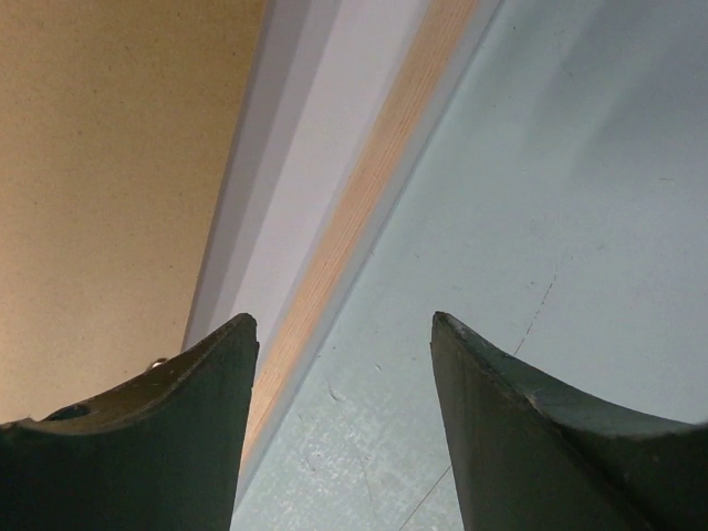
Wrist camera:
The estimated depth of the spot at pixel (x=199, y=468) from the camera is 89 mm.
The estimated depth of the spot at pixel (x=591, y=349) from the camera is 180 mm.
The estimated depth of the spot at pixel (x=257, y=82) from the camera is 208 mm.
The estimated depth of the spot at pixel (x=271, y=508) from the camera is 284 mm.
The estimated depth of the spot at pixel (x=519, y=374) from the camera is 95 mm.
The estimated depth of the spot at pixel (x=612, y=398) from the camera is 180 mm.
